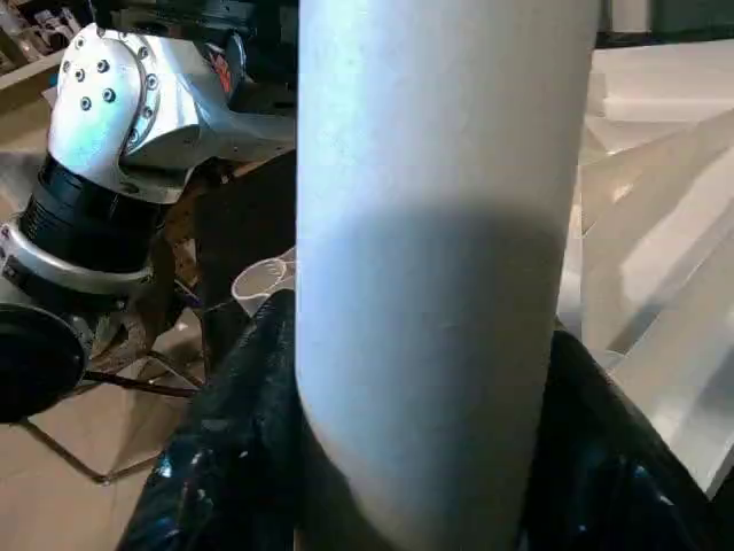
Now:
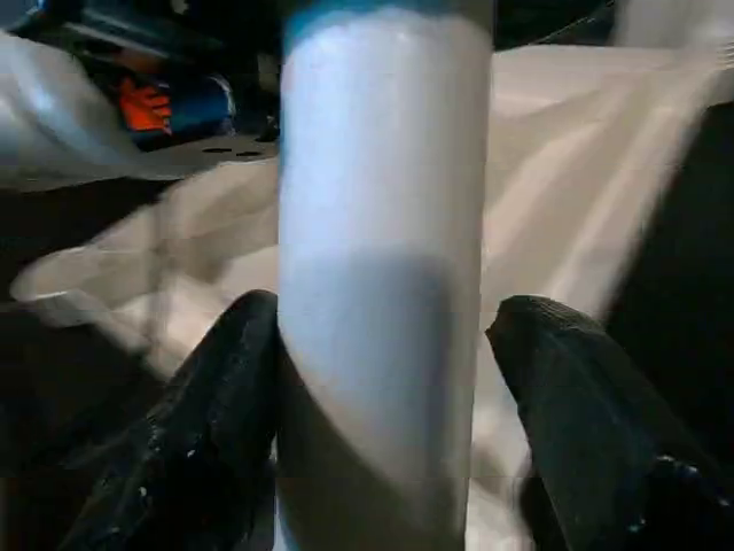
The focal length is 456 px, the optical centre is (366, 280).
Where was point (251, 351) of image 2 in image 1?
on the gripper
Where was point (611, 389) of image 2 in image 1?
on the gripper
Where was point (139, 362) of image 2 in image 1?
hidden
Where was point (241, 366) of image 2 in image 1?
on the gripper
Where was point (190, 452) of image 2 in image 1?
on the gripper
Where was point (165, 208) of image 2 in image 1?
hidden
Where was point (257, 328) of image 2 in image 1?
on the gripper
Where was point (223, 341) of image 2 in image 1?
on the gripper
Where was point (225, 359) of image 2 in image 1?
on the gripper
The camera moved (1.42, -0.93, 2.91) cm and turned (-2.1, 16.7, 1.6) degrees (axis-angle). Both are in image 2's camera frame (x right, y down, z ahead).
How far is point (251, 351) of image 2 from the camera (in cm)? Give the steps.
Match in image 1: it moves with the camera, so can't triangulate
Depth: about 7.8 cm
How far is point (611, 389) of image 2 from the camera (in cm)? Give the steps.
Match in image 1: it moves with the camera, so can't triangulate
Depth: about 6.8 cm
